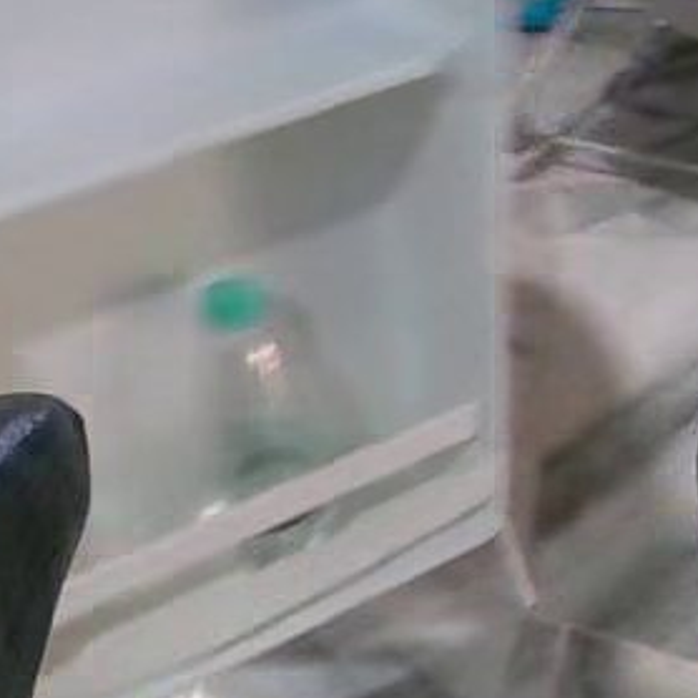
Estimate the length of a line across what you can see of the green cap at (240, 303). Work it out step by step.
Real size: about 3.6 cm
Endpoints: (202, 303), (267, 303)
Size in pixels = 267 - 202 = 65 px
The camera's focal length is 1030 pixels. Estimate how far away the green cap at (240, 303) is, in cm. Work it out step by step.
Depth = focal length * real size / size in pixels = 1030 * 3.6 / 65 = 57.0 cm
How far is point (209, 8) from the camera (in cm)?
47.6
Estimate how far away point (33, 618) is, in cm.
8.8
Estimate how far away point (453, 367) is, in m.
0.63
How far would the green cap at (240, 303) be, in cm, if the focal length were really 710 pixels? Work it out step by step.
Depth = focal length * real size / size in pixels = 710 * 3.6 / 65 = 39.3 cm
